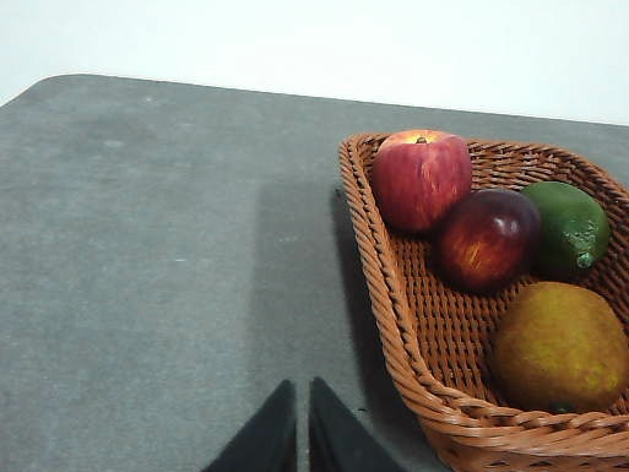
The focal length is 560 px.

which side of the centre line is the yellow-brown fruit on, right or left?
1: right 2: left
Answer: 1: right
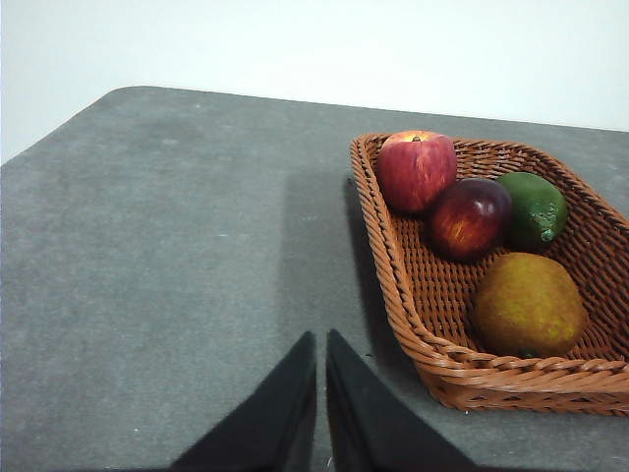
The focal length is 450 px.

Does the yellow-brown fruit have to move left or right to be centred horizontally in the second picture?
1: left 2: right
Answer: 1: left
